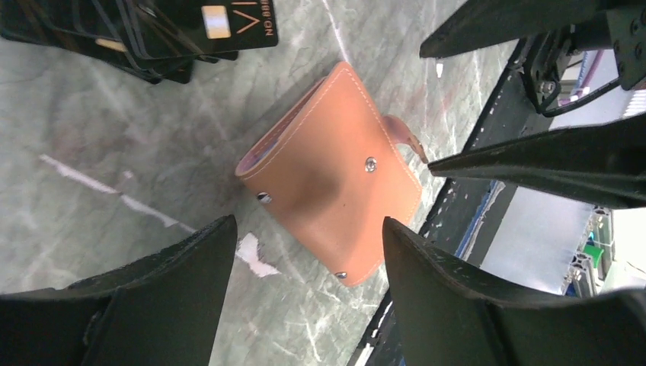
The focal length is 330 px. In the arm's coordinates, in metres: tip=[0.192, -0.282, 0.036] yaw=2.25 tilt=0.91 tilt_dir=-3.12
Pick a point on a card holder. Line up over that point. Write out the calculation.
Card holder: pixel (326, 173)
Going straight down, the gripper lands at: (295, 217)
Error right in the picture ≈ 0.016 m
Error up in the picture ≈ 0.020 m
Picture right, in the arm's axes = (cos(yaw), sin(yaw)) = (cos(2.25), sin(2.25)) = (-0.628, 0.778)
Picture up, in the arm's axes = (-sin(yaw), cos(yaw)) = (-0.778, -0.628)
Move = error right × picture right + error up × picture up = 0.016 × (-0.628, 0.778) + 0.020 × (-0.778, -0.628) = (-0.026, 0.000) m
New position = tip + move = (0.192, -0.282) + (-0.026, 0.000) = (0.166, -0.282) m
Length of the move = √((-0.026)² + 0.000²) = 0.026 m
Already lined up (within 0.02 m)? 0.026 ≥ 0.02, so no
